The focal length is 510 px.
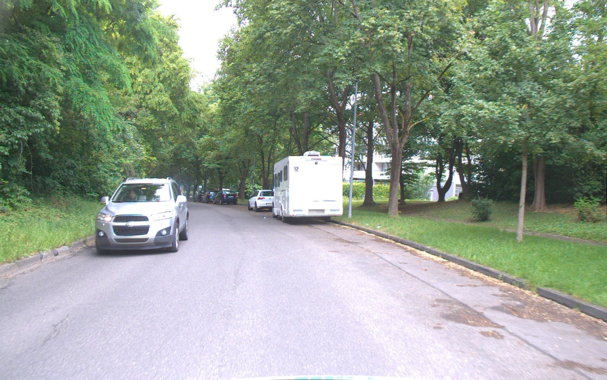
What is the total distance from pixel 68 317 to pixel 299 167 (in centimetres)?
1544

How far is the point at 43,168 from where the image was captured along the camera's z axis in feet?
56.8

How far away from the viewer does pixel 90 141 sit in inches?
749

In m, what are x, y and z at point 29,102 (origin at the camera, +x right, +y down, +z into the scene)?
(-7.58, -2.17, 13.84)

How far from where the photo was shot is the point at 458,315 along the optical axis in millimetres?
6431

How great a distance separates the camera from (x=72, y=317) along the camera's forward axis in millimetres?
6226

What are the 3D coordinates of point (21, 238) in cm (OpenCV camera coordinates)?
(-602, 104, 1071)

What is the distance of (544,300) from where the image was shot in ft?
23.5

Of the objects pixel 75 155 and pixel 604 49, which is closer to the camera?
pixel 604 49

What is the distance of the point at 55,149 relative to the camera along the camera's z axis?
1612 cm

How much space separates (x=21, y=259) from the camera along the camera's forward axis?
31.5 ft

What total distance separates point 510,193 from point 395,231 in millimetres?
18169

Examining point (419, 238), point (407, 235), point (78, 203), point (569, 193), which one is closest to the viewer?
point (419, 238)

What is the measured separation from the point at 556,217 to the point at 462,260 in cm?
1422

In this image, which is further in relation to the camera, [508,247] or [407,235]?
[407,235]

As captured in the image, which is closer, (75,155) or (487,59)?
(487,59)

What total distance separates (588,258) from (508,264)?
1.53 meters

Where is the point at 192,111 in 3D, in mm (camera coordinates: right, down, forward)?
(-8448, -5226, 37217)

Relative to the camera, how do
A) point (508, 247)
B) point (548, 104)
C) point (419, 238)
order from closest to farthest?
point (508, 247), point (548, 104), point (419, 238)

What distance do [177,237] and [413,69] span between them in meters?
10.1

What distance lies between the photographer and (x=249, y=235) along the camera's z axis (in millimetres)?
16779

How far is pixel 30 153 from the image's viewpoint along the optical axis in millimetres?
14483

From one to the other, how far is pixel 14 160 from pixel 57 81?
227 cm
